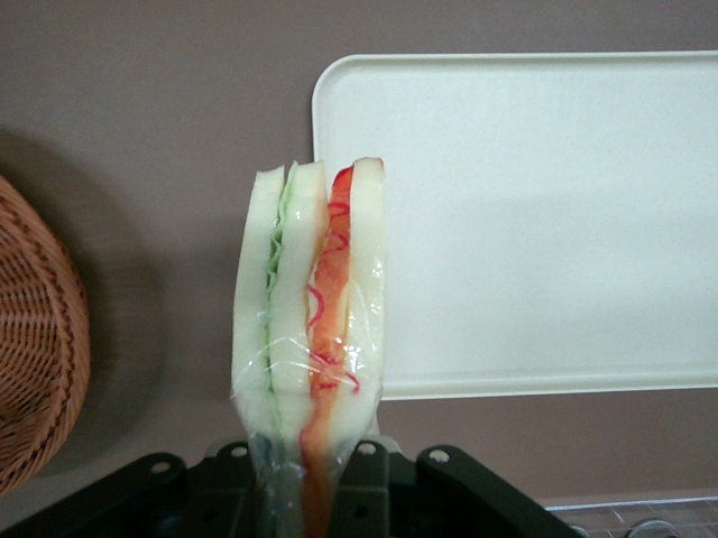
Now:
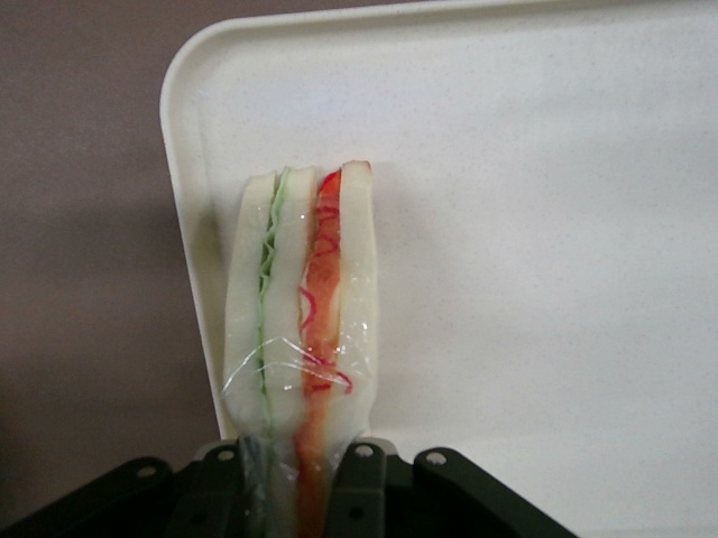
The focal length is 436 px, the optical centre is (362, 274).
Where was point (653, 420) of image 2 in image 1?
[571, 297]
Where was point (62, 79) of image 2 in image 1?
[252, 77]
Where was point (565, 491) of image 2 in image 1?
[521, 343]
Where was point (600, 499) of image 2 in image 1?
[541, 348]
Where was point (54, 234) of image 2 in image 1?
[231, 166]
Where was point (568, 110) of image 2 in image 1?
[525, 114]
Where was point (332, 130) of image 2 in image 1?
[400, 116]
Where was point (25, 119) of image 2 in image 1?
[226, 98]
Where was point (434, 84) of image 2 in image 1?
[456, 95]
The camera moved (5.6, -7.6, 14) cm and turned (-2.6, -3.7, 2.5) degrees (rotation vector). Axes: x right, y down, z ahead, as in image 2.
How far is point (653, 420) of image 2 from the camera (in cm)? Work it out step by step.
Same point in image 1: (571, 297)
Lens distortion: small
Without the rotation = (571, 297) rotated by (2.6, 3.7, -2.5) degrees = (607, 268)
Shift in y = 268 − 420 = -152 px
Pixels from centre = 268 − 274 = -6 px
Depth = (focal length × move down − pixels from centre × move ahead) ÷ shift = (436 × (-7.6) − (-6) × 14) ÷ (-152) = (-3313.6 − (-84)) ÷ (-152) = -3229.6 ÷ (-152) = 21.2 cm
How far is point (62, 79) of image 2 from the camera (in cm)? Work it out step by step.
Same point in image 1: (252, 77)
Lens distortion: small
Without the rotation = (252, 77) rotated by (2.6, 3.7, -2.5) degrees = (271, 60)
Shift in x = 271 − 62 = 209 px
Pixels from centre = 271 − 362 = -91 px
Depth = (focal length × move right − pixels from centre × move ahead) ÷ shift = (436 × 5.6 − (-91) × 14) ÷ 209 = (2441.6 − (-1274)) ÷ 209 = 3715.6 ÷ 209 = 17.8 cm
